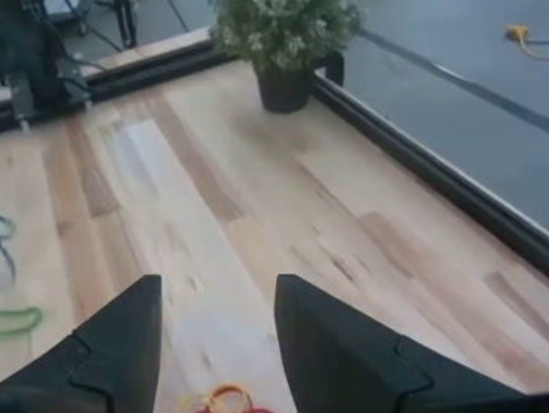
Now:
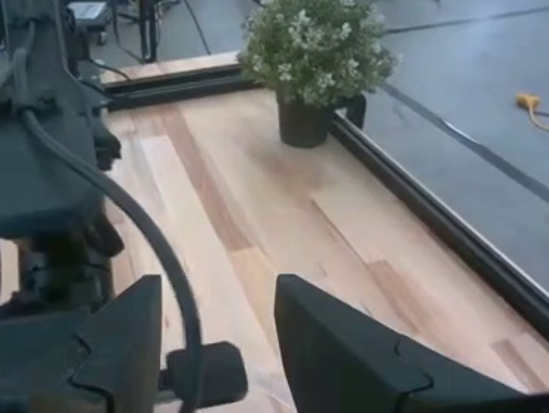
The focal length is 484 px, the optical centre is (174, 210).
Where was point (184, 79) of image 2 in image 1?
[162, 61]
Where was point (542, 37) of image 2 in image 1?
out of view
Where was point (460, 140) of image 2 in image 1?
[452, 80]
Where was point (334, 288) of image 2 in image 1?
[327, 246]
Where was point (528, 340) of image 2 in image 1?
[518, 270]
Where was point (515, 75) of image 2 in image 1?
[502, 6]
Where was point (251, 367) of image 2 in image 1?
[255, 330]
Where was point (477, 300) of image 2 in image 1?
[466, 238]
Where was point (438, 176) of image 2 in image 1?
[434, 120]
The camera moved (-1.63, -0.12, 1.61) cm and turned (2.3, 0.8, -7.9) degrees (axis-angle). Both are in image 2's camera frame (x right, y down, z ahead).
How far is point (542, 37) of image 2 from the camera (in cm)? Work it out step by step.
In image 1: out of view, so can't triangulate
Estimated depth ≈ 318.3 cm
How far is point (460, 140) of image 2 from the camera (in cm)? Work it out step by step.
In image 1: (452, 80)
Lens distortion: small
Corrected for the turn = (452, 80) rotated by (-2.3, -0.8, 7.9) degrees = (454, 140)
Shift in x = 454 - 460 = -6 px, too small to triangulate
Estimated depth ≈ 229.8 cm
